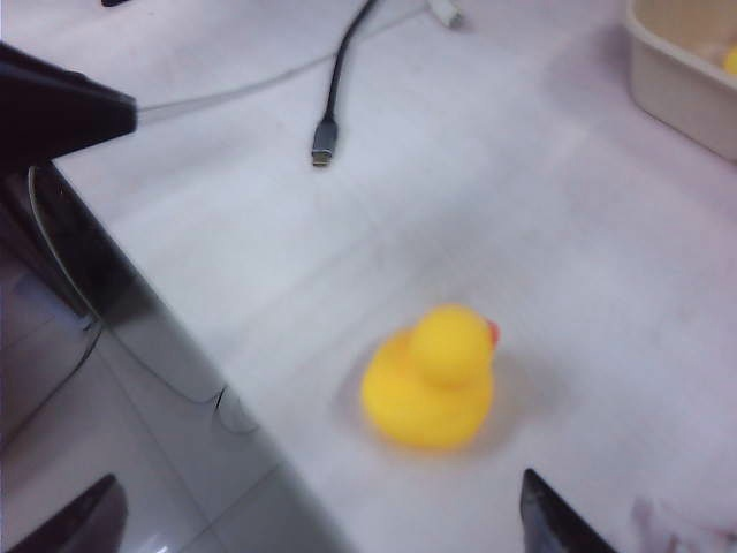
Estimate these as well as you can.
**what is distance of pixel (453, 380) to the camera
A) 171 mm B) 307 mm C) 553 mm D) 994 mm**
A) 171 mm

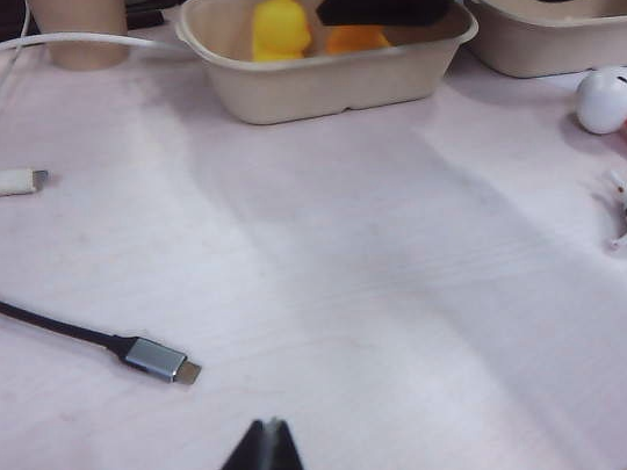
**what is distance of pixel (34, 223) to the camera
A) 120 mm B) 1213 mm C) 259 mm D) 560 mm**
C) 259 mm

